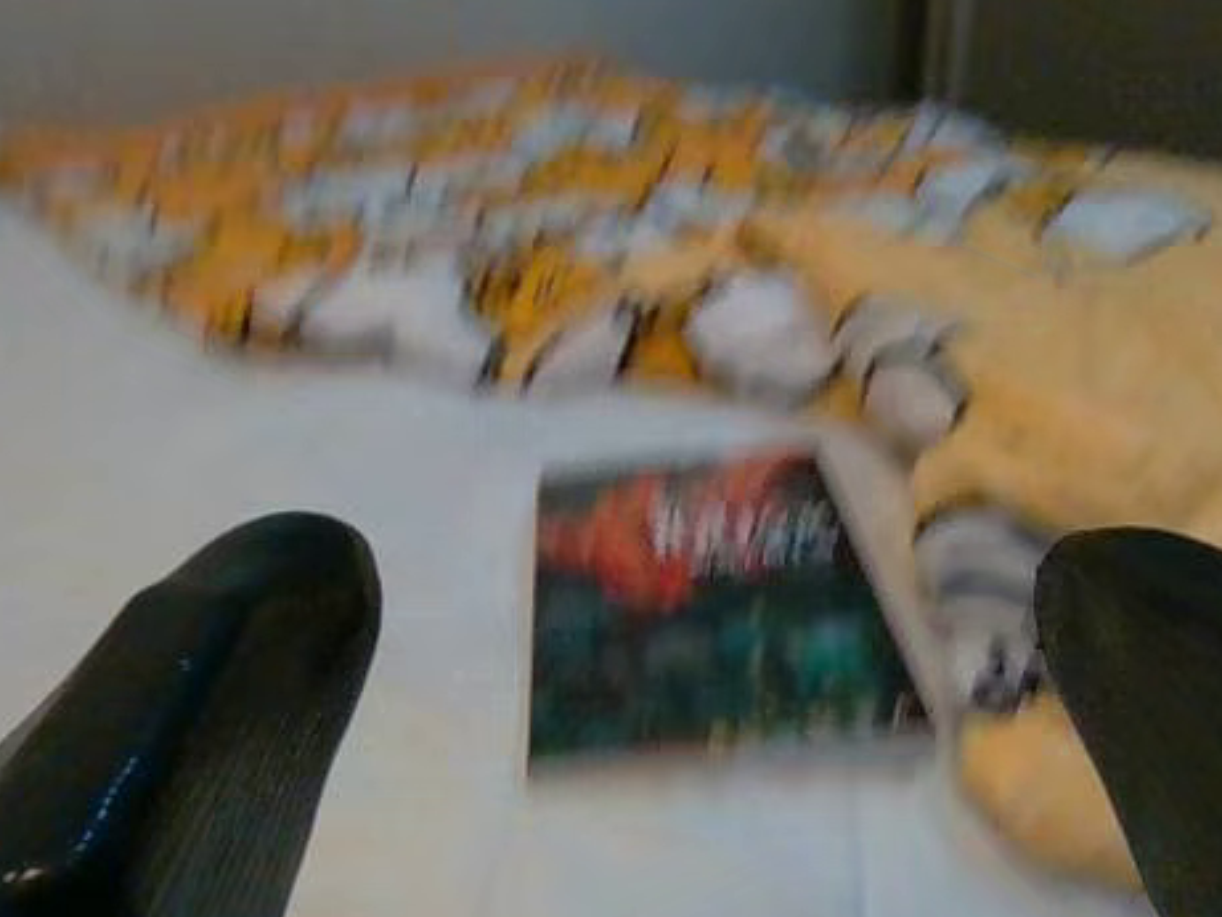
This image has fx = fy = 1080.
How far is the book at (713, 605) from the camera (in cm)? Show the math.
True size ≈ 13.9 cm
Edges: (533, 626), (873, 588)
Size in pixels = sqrt((873 - 533)^2 + (626 - 588)^2) = 342 px
Depth = focal length * true size / size in pixels = 1080 * 13.9 / 342 = 43.9 cm
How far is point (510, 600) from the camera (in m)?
0.46
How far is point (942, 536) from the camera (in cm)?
42.9
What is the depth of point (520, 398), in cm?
62.9
